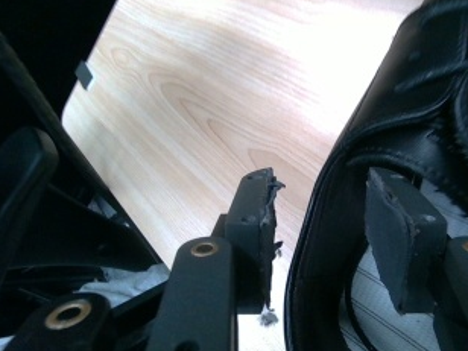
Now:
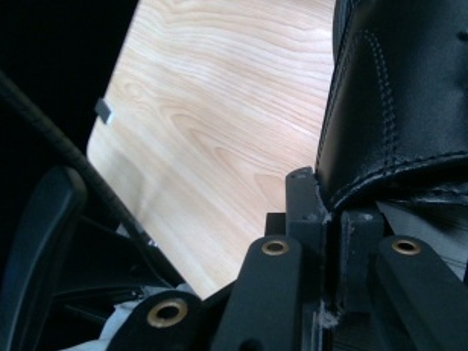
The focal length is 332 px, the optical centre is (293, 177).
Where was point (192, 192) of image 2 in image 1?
[176, 165]
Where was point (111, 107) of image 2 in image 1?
[93, 71]
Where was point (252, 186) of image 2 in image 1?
[245, 161]
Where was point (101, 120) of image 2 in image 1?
[80, 85]
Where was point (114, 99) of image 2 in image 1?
[98, 64]
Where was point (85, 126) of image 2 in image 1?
[63, 91]
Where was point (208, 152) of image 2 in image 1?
[199, 124]
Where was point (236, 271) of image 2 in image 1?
hidden
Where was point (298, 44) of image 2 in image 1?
[307, 17]
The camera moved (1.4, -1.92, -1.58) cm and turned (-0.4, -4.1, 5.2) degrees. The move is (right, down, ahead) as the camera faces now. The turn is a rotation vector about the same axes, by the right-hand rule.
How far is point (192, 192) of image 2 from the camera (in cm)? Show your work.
In image 1: (176, 165)
Lens distortion: small
Without the rotation = (176, 165) rotated by (0.4, 4.1, -5.2) degrees = (201, 172)
Parallax in y = 172 − 192 = -20 px
Pixels from centre = 172 − 177 = -5 px
Depth = (focal length × move down − pixels from centre × move ahead) / parallax = (332 × (-1.92) − (-5) × (-1.58)) / (-20) = (-637.44 − 7.9) / (-20) = -645.34 / (-20) = 32.3 cm
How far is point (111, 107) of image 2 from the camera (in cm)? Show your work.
In image 1: (93, 71)
Lens distortion: small
Without the rotation = (93, 71) rotated by (0.4, 4.1, -5.2) degrees = (115, 90)
Parallax in y = 90 − 107 = -17 px
Pixels from centre = 90 − 177 = -87 px
Depth = (focal length × move down − pixels from centre × move ahead) / parallax = (332 × (-1.92) − (-87) × (-1.58)) / (-17) = (-637.44 − 137.46) / (-17) = -774.9 / (-17) = 45.6 cm
